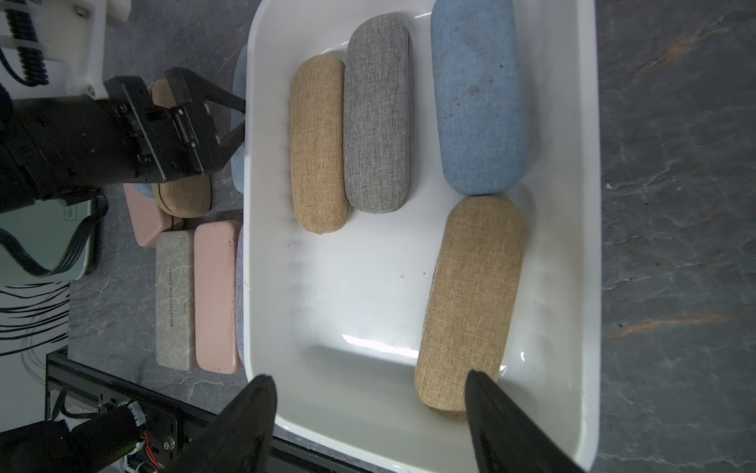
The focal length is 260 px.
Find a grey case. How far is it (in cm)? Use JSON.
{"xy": [379, 97], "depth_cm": 22.0}
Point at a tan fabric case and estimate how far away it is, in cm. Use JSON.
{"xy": [476, 278], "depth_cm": 19.2}
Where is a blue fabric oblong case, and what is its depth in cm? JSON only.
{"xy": [476, 77], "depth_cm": 19.3}
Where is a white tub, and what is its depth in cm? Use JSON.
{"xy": [337, 291], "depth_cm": 27.3}
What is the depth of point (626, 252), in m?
0.189
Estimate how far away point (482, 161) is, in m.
0.194
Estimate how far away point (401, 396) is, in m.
0.227
